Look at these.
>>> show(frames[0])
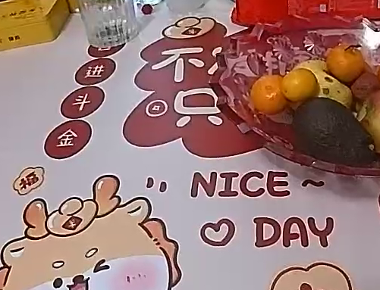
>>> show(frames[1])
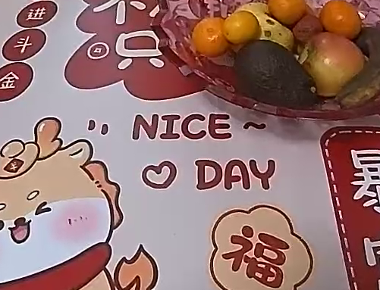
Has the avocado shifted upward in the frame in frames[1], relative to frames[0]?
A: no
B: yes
B: yes
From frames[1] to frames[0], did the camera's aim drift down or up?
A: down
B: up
B: up
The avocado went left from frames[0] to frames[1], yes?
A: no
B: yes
B: yes
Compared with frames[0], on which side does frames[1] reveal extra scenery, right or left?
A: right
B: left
A: right
